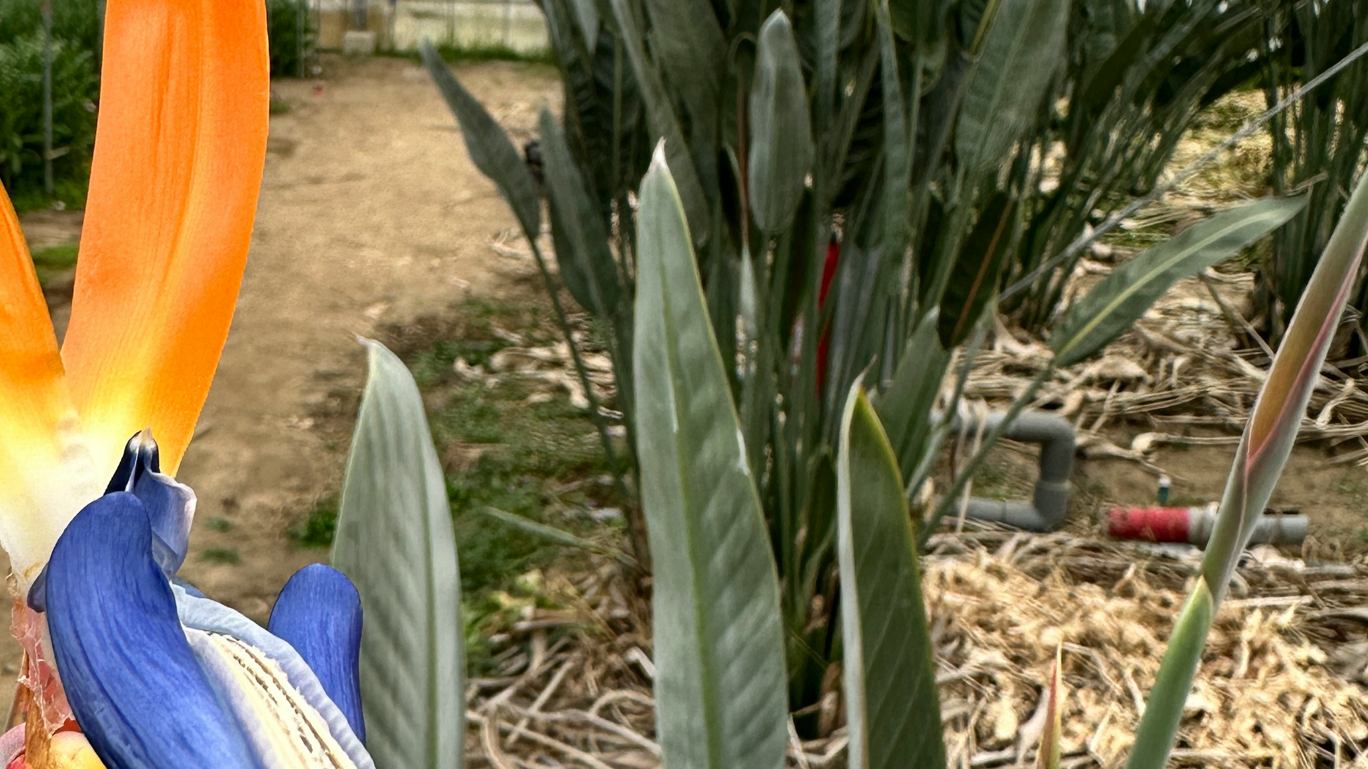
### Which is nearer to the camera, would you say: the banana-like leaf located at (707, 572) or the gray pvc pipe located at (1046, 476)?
banana-like leaf

